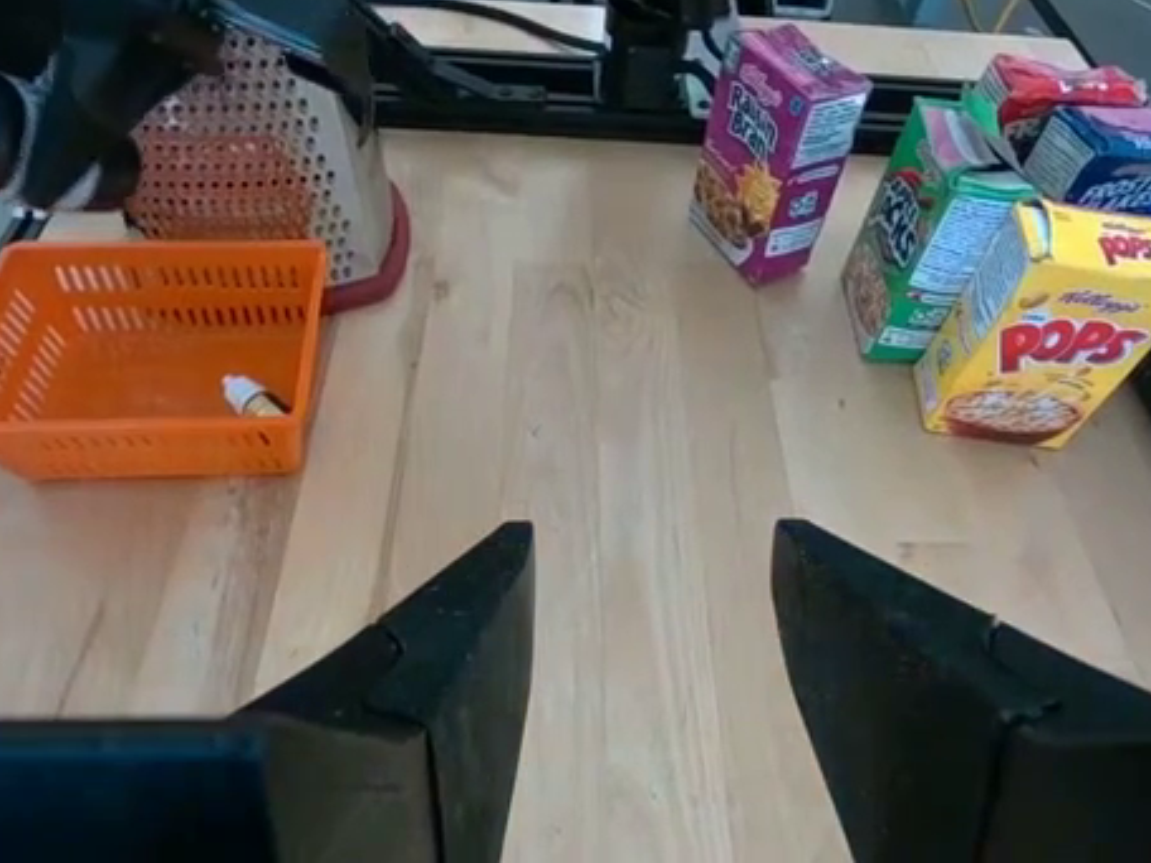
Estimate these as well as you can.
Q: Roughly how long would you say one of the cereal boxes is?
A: Around 13.4 centimetres
